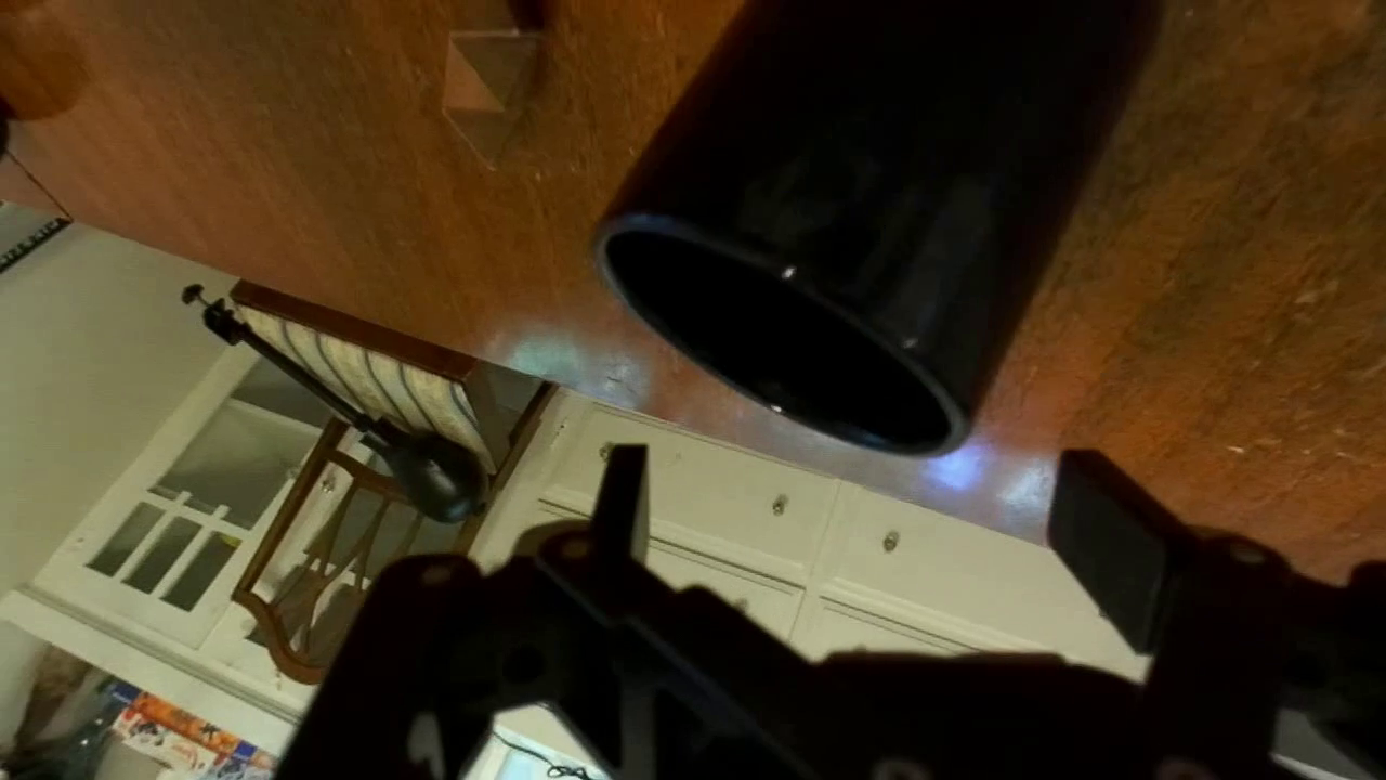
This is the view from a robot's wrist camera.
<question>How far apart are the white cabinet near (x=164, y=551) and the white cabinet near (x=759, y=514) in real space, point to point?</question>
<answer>132.3 centimetres</answer>
